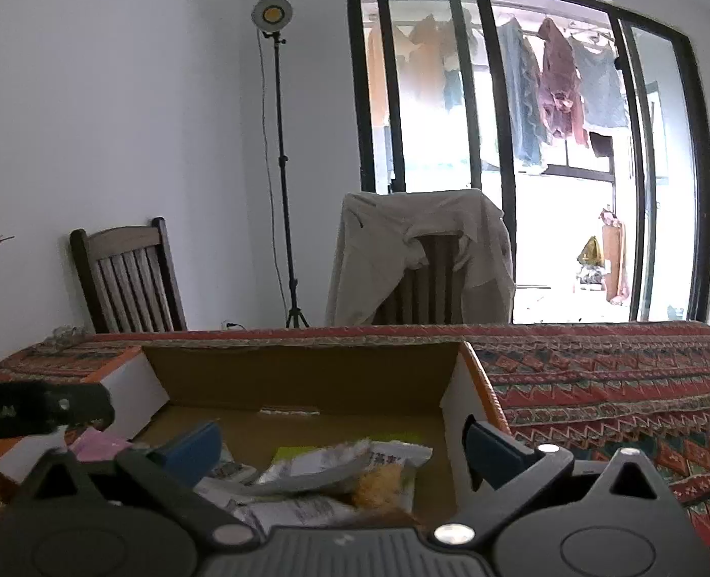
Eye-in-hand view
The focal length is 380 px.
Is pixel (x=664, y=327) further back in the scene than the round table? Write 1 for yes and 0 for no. Not in the image.
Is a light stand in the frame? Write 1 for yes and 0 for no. 1
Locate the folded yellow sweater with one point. Folded yellow sweater not visible.
